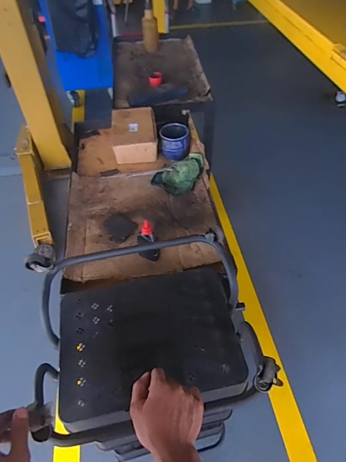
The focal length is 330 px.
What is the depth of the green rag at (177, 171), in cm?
111.0
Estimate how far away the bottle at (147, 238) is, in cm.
86.1
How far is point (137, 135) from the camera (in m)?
1.209
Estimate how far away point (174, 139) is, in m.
1.160
